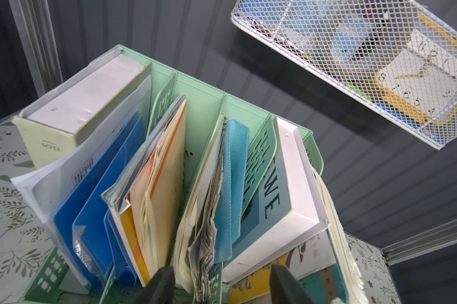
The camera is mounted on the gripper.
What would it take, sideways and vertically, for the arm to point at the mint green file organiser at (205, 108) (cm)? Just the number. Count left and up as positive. [+2.2, +3.0]
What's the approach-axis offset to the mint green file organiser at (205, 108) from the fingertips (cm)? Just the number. 25.7
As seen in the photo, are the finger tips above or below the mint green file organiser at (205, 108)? below
